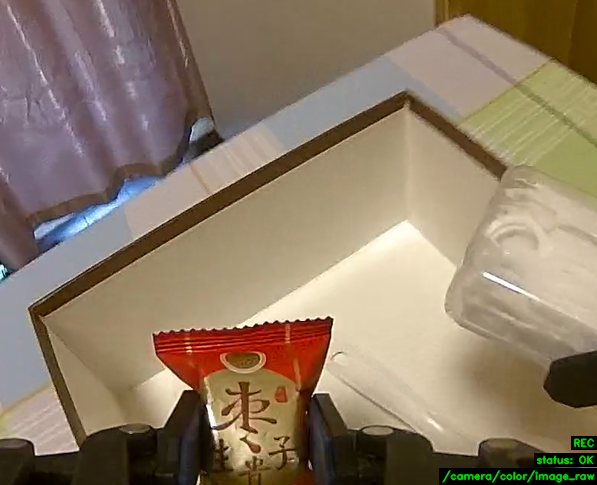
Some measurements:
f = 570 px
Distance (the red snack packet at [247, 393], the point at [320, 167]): 20.4 centimetres
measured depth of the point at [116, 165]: 145.5 centimetres
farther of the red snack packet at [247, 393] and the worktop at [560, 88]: the worktop
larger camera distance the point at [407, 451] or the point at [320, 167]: the point at [320, 167]
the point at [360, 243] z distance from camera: 39.1 centimetres
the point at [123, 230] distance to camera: 45.3 centimetres
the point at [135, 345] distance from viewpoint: 32.2 centimetres
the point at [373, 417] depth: 32.2 centimetres
